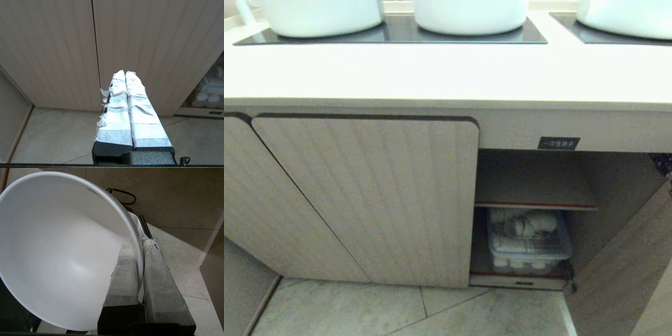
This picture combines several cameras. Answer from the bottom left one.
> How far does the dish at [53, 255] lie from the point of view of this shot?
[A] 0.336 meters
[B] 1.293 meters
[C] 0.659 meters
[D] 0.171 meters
[D] 0.171 meters
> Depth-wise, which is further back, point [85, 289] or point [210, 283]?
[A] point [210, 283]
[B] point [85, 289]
[A] point [210, 283]
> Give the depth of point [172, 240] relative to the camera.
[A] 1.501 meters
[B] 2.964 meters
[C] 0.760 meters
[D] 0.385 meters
[C] 0.760 meters
